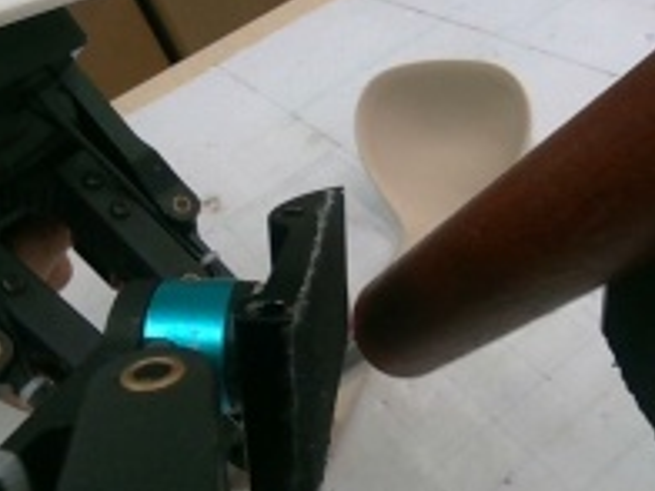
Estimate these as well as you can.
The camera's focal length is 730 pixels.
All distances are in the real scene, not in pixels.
The direct distance between the spot at x=442, y=75 and the spot at x=586, y=419 works out to 16.3 centimeters.
Seen from the camera, the spot at x=165, y=11 lies further off than the spot at x=442, y=75 by about 151.5 centimeters.
The depth at the spot at x=639, y=265 is 8.4 centimeters.
Given the spot at x=442, y=425 and the spot at x=215, y=178, the farther one from the lens is the spot at x=215, y=178.
The camera is separated from the spot at x=586, y=419 by 23.0 centimeters.
Taking depth into account, the spot at x=479, y=425 and the spot at x=215, y=178 are 24.5 centimeters apart.
